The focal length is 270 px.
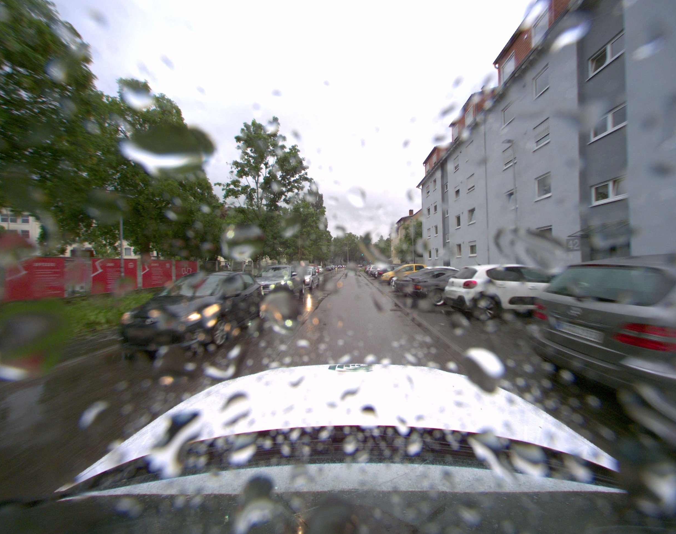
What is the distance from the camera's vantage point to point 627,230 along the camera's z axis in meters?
9.75

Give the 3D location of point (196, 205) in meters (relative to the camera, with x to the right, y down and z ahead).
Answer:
(-8.58, -3.68, 16.56)

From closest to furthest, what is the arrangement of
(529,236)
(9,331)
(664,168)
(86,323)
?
(9,331) < (86,323) < (664,168) < (529,236)

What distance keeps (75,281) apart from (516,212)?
70.4ft

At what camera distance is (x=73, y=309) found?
7549mm

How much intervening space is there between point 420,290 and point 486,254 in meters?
13.1

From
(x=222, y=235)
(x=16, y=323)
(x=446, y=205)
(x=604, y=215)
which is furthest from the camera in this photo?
(x=446, y=205)

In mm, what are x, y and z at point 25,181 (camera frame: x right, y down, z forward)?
(-9658, -2609, 8595)

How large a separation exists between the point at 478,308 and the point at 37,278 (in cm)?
1391

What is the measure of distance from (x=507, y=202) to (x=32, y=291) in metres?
23.3

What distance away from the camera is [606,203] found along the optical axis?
417 inches

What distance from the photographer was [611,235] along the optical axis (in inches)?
415

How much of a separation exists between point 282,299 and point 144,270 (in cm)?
799

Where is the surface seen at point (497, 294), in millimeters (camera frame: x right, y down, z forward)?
(4180, 703, 6874)

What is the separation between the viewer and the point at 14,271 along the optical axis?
28.4 feet

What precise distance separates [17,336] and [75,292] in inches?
242

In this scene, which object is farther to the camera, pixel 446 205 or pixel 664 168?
pixel 446 205

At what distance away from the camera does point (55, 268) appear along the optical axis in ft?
32.2

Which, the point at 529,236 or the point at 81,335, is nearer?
the point at 81,335

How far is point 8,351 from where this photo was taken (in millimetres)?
5241

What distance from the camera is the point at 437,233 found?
31403 millimetres

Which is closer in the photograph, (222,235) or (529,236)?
(529,236)

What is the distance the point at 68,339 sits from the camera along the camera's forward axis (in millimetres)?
6057
